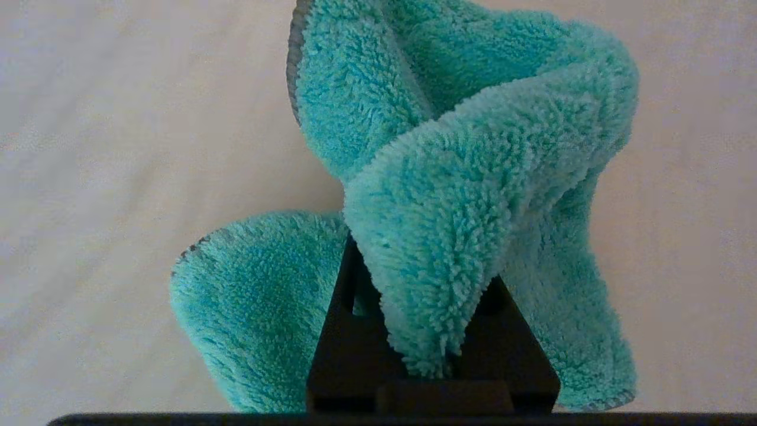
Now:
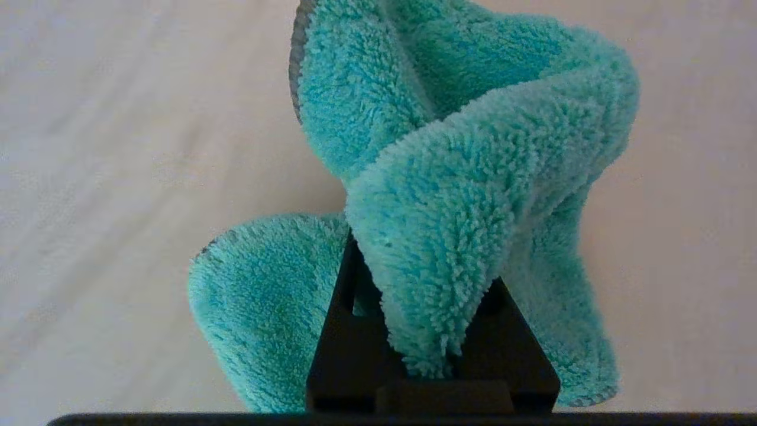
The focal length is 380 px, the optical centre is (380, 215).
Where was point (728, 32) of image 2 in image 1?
[714, 41]
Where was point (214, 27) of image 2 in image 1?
[153, 40]
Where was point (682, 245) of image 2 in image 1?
[667, 276]
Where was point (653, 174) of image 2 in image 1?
[635, 198]
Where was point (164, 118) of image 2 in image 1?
[90, 145]
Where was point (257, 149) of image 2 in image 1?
[196, 179]
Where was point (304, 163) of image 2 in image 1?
[249, 195]
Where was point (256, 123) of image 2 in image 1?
[196, 150]
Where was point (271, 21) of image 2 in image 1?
[217, 33]
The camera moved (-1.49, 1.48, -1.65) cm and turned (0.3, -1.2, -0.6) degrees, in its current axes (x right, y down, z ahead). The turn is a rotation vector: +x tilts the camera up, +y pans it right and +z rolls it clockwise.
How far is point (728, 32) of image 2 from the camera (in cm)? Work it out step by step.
Same point in image 1: (714, 41)
Lens distortion: small
Corrected for the turn = (714, 41) rotated by (-0.3, 1.2, 0.6) degrees = (729, 44)
Disparity in y = 44 - 32 = 12 px
Pixels from centre = 44 - 215 = -171 px
Depth = (focal length * move down - pixels from centre * move ahead) / disparity = (380 * 1.48 - (-171) * (-1.65)) / 12 = (562.4 - 282.15) / 12 = 280.25 / 12 = 23.4 cm
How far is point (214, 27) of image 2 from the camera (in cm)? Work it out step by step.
Same point in image 1: (153, 40)
Lens distortion: small
Corrected for the turn = (153, 40) rotated by (-0.3, 1.2, 0.6) degrees = (166, 42)
Disparity in x = 166 - 214 = -48 px
Pixels from centre = 166 - 380 = -214 px
Depth = (focal length * move right - pixels from centre * move ahead) / disparity = (380 * (-1.49) - (-214) * (-1.65)) / (-48) = (-566.2 - 353.1) / (-48) = -919.3 / (-48) = 19.2 cm
